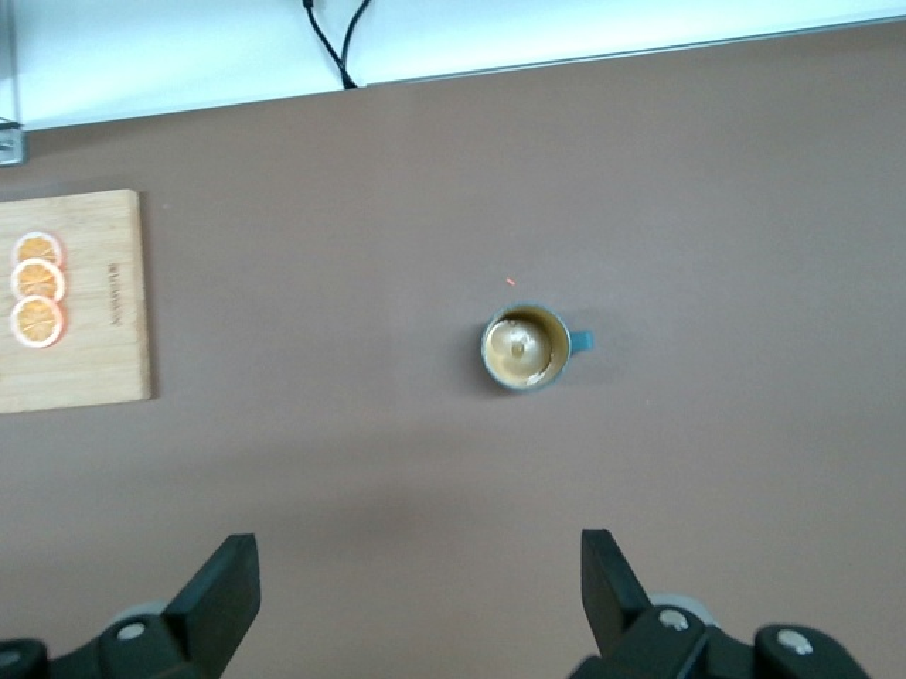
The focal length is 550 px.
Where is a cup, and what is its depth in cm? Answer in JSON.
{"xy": [530, 345], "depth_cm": 59.4}
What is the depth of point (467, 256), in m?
0.60
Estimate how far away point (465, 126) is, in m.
0.61
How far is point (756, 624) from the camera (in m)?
0.57
